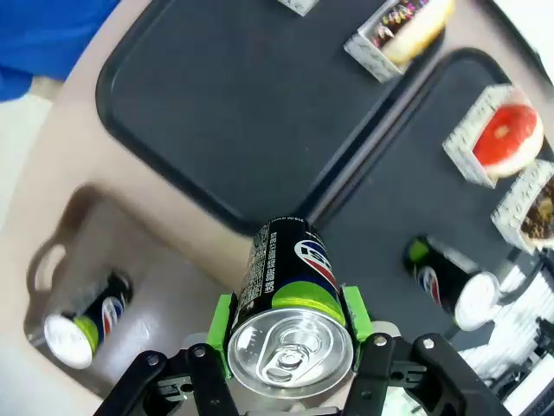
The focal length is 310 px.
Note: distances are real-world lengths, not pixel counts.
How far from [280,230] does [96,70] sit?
0.884 ft

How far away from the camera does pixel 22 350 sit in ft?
1.178

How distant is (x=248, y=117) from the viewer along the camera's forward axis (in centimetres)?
29.4

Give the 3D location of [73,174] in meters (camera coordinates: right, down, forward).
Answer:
(-0.228, -0.042, 0.298)

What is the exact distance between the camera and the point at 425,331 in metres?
0.365

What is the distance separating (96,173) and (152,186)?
6.9cm

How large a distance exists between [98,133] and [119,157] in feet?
0.124

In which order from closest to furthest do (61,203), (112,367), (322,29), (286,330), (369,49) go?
(286,330)
(369,49)
(322,29)
(61,203)
(112,367)

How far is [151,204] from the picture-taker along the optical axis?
31.1cm

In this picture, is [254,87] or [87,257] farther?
[87,257]

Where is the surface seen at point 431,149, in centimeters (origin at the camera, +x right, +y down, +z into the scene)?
(16.8, -6.8, 30.8)

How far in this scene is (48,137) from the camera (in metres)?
0.286

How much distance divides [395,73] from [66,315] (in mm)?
357

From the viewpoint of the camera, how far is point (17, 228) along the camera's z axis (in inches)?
12.18

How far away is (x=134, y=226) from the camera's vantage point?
313mm

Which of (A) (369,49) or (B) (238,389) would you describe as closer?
(A) (369,49)

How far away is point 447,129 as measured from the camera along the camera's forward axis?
0.303 metres

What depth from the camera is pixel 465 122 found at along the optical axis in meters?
0.296

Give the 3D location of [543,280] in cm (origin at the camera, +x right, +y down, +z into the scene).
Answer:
(64.4, 16.4, 54.7)

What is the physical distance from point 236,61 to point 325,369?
273mm

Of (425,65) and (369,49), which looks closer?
(369,49)

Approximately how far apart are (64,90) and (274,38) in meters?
0.238

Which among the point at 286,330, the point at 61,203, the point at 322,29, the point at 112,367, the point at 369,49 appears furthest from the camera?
the point at 112,367
